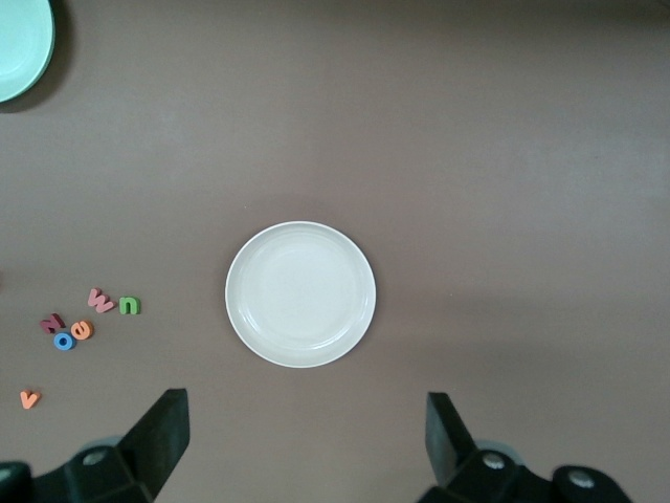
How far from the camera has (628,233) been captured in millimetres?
557

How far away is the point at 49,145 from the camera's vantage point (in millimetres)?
533

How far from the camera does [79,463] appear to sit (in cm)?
10.2

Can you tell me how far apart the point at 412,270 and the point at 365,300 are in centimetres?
7.8

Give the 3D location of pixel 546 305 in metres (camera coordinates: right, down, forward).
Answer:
(0.295, 0.074, 0.568)

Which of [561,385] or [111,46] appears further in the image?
[561,385]

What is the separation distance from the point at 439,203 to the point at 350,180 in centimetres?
12.4

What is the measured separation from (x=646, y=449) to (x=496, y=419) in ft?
0.754

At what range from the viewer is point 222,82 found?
0.526 metres

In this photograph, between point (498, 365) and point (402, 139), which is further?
point (498, 365)

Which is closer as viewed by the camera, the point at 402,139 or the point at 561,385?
the point at 402,139

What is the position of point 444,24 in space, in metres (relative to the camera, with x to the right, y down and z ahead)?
(0.138, -0.296, 0.520)

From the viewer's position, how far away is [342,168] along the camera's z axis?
541 mm

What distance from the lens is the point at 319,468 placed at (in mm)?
594

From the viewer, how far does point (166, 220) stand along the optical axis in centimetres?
54.8

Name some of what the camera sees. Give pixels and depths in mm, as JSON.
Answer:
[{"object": "beige plate", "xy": [300, 294], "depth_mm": 556}]

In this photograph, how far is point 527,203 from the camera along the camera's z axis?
0.550 metres

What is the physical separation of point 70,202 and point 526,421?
2.334 feet
